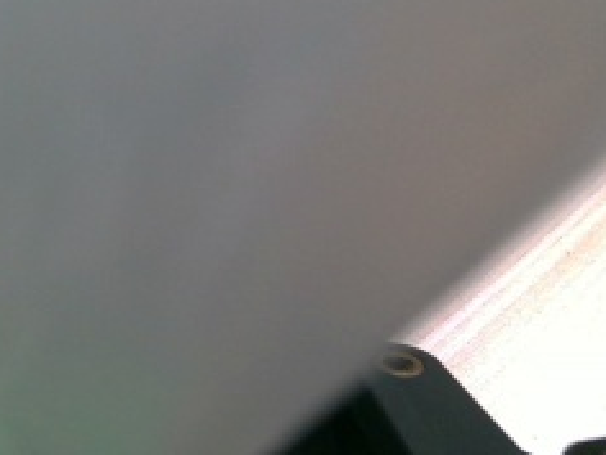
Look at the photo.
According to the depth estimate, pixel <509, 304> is 14 centimeters from the camera.
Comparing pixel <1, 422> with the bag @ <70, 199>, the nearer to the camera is pixel <1, 422>.
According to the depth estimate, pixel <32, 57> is 16 centimeters from the camera.
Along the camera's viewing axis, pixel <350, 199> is 16 centimeters out.
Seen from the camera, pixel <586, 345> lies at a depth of 14 centimeters.
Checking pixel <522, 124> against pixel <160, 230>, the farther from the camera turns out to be pixel <522, 124>.
